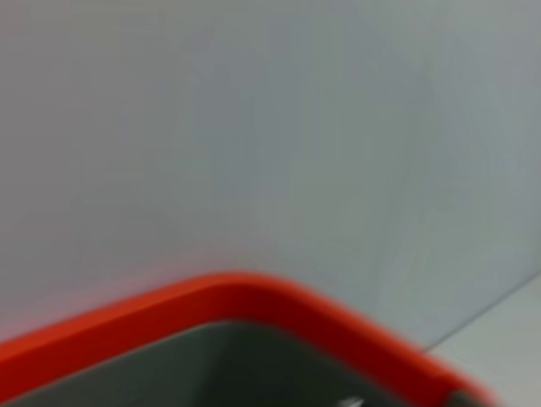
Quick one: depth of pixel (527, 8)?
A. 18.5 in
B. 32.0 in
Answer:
A
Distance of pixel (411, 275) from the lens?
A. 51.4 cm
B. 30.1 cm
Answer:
A
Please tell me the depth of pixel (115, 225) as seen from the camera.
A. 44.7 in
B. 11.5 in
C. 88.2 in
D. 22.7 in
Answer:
B
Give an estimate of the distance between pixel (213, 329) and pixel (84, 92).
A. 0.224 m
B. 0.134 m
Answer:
B
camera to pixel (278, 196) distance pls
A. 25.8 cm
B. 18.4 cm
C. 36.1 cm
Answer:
C
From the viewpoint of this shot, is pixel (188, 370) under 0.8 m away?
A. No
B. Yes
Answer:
B
